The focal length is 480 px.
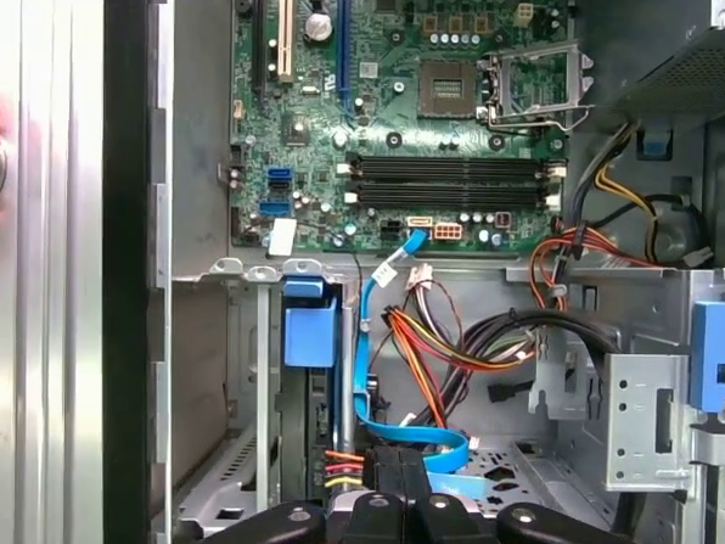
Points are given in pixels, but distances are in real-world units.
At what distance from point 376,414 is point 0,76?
395 mm

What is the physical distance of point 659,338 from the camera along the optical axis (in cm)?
22.6

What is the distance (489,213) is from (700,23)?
0.16m

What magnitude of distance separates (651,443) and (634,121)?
230 millimetres

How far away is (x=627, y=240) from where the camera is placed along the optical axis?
14.11 inches

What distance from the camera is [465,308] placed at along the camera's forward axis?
36.6 centimetres

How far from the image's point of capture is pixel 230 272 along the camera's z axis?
0.715 ft

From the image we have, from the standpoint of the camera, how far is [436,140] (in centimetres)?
35.6

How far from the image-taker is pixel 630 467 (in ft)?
0.68

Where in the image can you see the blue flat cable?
(402,437)

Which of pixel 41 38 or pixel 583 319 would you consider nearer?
pixel 583 319

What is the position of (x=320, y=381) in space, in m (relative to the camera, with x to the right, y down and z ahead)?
(-0.020, 0.051, 0.225)

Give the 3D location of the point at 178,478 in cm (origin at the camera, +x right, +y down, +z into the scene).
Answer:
(-10.1, 11.3, 26.0)

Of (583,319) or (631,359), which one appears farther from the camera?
(583,319)

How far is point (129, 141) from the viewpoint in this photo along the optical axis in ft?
0.67

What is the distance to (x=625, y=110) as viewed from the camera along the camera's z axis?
31.3cm

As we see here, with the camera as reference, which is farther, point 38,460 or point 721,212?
point 38,460

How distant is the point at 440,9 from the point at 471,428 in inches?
12.48
